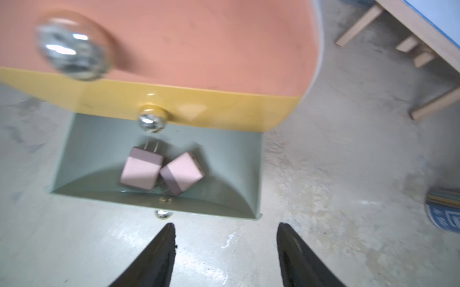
Once the picture is rotated 180 degrees, which would have the larger top-origin y pixel value, the dusty pink plug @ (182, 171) or the knob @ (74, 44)?
the knob

Cutting the print down the middle and keeping only the left piece, would you still have most of the knob?
yes

With focus locked on the knob, does the dusty pink plug sit behind the focus or in front of the focus?
behind the focus

Which side of centre would the knob appear on in a copy of this photo wrongly mirrored left-to-right twice, right or left?
left

Which way, left or right, should a helper shove the dusty pink plug, as seen by the camera, so the gap between it and the gripper grows?
left

If the two objects were actually the same size, which would look smaller in the image, the dusty pink plug or the knob?
the dusty pink plug

